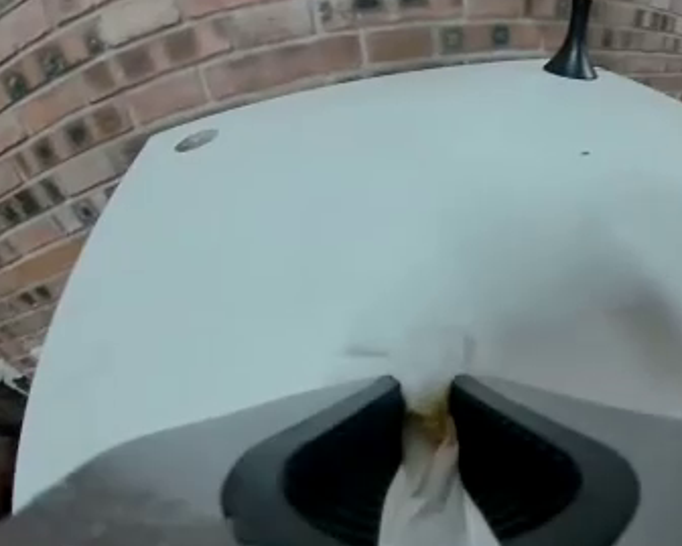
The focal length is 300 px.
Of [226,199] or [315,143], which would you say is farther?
[315,143]

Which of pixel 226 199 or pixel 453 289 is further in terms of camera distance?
pixel 226 199

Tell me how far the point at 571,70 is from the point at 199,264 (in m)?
0.574

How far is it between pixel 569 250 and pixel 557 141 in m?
0.153

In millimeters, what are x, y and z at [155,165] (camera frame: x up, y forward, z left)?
(120, 343, 228)

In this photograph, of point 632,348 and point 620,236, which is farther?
point 620,236

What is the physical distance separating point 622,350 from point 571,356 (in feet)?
0.093

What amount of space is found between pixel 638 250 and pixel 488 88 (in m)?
0.318

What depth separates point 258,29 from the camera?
1.155ft

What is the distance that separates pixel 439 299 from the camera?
15.6 cm

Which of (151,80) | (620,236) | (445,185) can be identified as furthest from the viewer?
(151,80)

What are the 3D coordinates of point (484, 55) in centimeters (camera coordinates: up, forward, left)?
(38.7, 41.8, -24.1)

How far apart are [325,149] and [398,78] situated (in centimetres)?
24.3

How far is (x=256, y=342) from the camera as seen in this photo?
165mm

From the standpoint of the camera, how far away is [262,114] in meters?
0.384

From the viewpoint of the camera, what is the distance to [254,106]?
41.4cm

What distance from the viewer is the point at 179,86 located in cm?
38.7

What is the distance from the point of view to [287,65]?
0.397 metres

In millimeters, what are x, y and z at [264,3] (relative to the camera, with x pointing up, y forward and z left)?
(355, 327, 124)

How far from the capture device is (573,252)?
0.150 m

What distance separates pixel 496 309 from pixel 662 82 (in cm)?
108.3

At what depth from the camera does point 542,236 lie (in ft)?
0.537

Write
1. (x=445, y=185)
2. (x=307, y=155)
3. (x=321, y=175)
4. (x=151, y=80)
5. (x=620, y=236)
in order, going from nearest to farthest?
(x=620, y=236) → (x=445, y=185) → (x=321, y=175) → (x=307, y=155) → (x=151, y=80)
